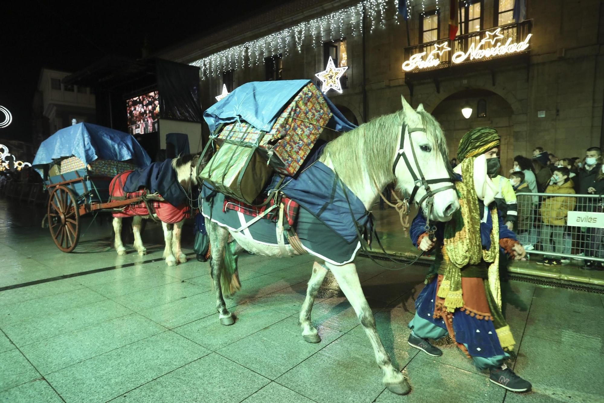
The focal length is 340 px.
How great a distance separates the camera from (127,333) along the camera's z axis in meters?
3.37

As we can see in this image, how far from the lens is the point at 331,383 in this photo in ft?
8.34

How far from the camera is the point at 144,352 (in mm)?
2996

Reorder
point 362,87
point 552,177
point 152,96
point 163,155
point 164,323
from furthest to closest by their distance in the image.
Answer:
point 362,87 → point 152,96 → point 163,155 → point 552,177 → point 164,323

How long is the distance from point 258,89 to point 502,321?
9.57 feet

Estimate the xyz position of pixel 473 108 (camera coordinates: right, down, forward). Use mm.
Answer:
(7375, -3996, 14484)

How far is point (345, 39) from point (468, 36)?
5752 mm

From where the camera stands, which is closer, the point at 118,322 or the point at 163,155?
the point at 118,322

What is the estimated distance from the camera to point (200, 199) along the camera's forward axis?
4434mm

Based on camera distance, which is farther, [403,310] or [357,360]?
[403,310]

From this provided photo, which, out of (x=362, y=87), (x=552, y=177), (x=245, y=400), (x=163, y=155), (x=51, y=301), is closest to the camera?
(x=245, y=400)

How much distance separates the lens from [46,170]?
7.95 m

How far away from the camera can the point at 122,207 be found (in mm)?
6578

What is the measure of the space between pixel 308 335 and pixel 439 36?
14.5m

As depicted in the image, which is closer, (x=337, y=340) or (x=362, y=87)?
(x=337, y=340)

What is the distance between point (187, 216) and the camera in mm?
6227

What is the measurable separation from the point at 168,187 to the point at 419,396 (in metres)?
4.83

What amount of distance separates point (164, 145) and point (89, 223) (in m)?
3.64

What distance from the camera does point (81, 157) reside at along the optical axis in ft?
20.9

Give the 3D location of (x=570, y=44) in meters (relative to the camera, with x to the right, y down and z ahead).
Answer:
(8.99, -5.24, 11.28)

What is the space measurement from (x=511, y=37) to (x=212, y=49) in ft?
56.0

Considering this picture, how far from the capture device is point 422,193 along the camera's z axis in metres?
2.32

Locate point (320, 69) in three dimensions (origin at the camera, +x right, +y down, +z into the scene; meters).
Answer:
(0.95, -6.85, 17.58)
